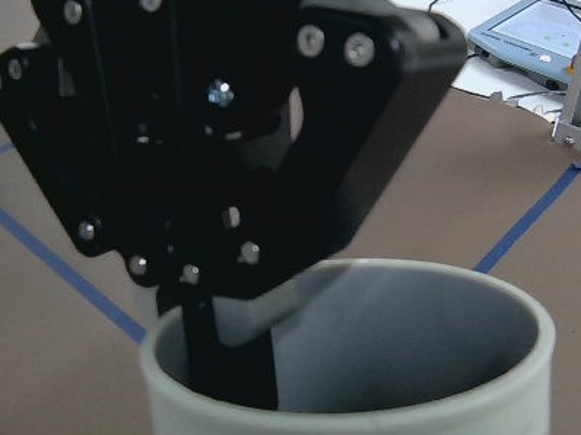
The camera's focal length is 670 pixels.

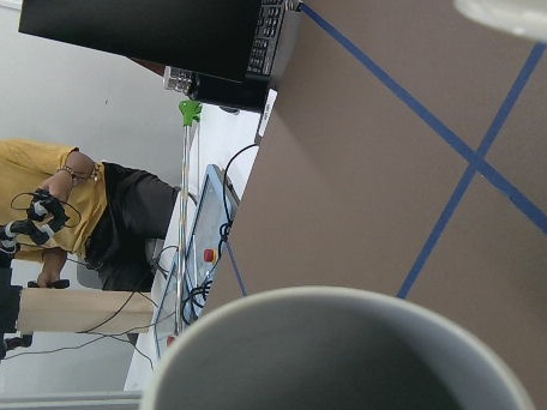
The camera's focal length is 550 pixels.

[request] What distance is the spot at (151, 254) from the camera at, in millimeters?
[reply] 2101 millimetres
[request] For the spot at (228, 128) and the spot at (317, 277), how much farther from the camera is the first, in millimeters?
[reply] 671 millimetres
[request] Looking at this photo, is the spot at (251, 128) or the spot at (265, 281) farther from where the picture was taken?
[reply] the spot at (251, 128)
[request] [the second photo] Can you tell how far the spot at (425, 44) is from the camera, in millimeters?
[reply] 499 millimetres
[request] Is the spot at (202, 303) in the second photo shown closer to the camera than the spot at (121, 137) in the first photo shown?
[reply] no
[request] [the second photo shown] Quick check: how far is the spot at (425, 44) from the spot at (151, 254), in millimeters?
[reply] 1741 millimetres
